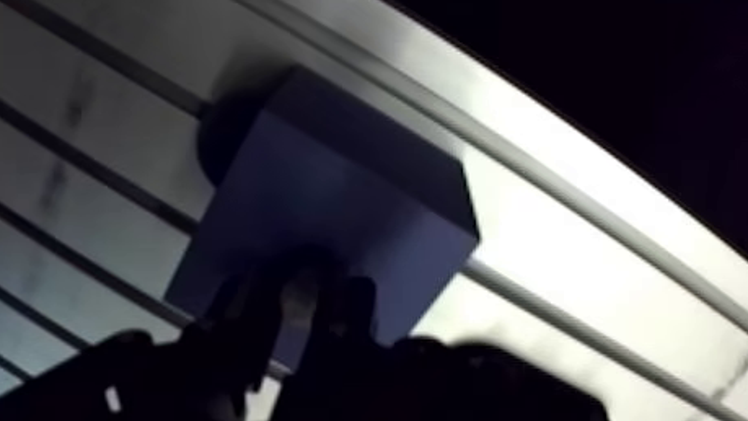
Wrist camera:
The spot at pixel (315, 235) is 7.2 centimeters above the table.
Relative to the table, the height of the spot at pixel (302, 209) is 7.1 centimeters.
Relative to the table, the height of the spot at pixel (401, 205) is 7.0 centimeters.
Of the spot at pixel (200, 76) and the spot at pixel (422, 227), the spot at pixel (200, 76) is lower.
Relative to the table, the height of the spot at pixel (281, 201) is 7.1 centimeters.
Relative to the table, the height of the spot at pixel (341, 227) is 7.1 centimeters.
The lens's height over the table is 23.5 centimeters.
